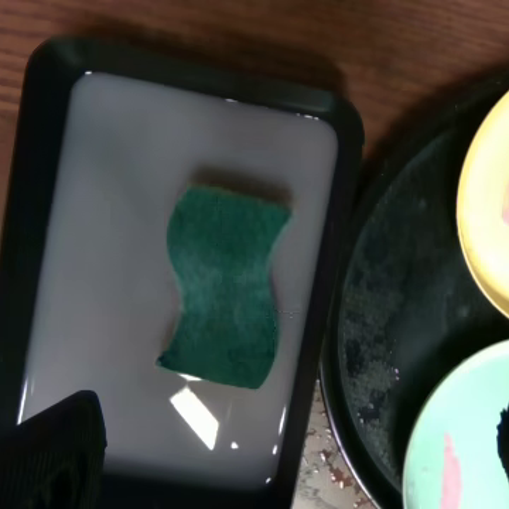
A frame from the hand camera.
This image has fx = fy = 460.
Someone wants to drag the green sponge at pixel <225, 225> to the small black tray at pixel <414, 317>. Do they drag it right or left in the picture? Right
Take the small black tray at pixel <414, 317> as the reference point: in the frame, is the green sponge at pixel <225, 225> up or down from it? Up
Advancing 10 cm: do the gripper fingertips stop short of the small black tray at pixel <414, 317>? Yes
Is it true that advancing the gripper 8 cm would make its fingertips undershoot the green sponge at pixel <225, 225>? Yes
